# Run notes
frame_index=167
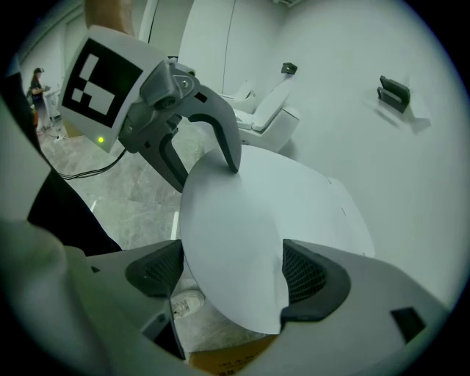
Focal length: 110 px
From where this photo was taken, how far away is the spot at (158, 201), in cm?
The spot at (158, 201) sits about 60.5 cm away.
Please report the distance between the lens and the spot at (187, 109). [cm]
The spot at (187, 109) sits about 9.5 cm away.
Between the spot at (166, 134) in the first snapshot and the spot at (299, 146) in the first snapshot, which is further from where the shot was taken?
The more distant is the spot at (299, 146) in the first snapshot.
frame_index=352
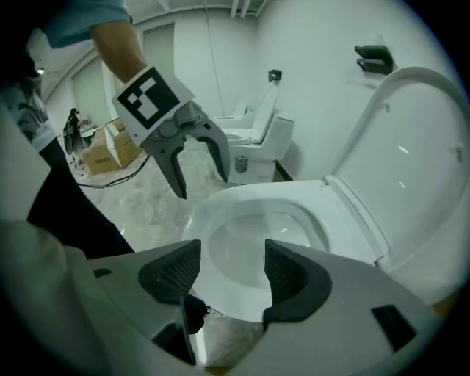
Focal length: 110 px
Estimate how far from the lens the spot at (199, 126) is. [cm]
14.8 cm.
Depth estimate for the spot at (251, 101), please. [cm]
Approximately 149.3 cm.
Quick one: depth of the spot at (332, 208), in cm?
About 25.5 cm from the camera.
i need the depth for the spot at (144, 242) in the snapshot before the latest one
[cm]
It's about 46.0 cm away.
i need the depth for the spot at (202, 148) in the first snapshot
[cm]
Around 103.7 cm.
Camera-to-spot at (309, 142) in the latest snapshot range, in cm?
72.2 cm from the camera.
